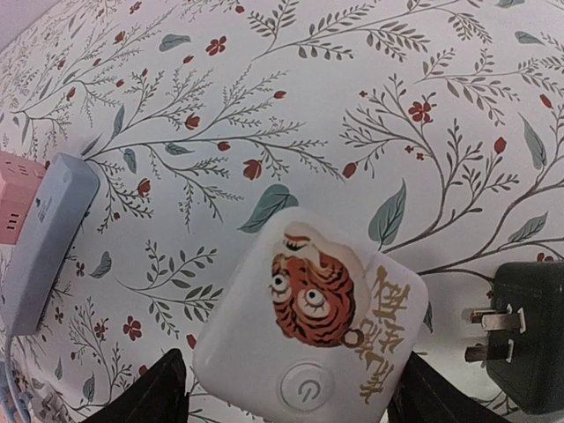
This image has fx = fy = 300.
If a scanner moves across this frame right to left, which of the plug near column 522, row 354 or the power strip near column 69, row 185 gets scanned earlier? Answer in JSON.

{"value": "the plug"}

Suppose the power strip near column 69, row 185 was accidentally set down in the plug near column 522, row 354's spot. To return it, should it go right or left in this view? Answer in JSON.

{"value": "left"}

